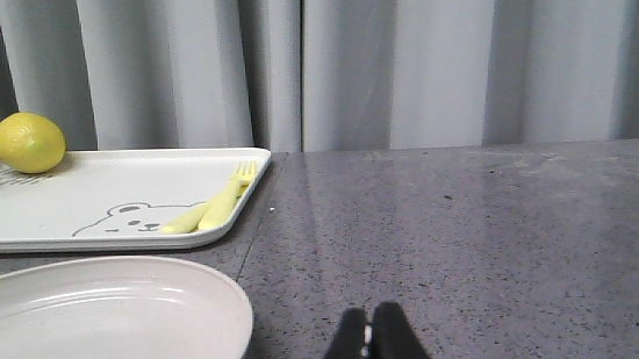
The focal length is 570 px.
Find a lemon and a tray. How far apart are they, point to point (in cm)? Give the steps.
Lemon: at (31, 142), depth ≈ 60.0 cm
Tray: at (107, 200), depth ≈ 54.5 cm
Gap in the image plane ≈ 11.9 cm
Depth gap = 60.0 - 54.5 = 5.5 cm
Straight-line distance = √(gap in the image plane² + depth gap²) = √(11.9² + 5.5²) = 13.1 cm
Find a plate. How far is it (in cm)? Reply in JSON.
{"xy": [122, 349], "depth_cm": 31.4}
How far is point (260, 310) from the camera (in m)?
0.35
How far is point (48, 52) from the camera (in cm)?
70.3
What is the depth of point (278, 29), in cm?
66.5
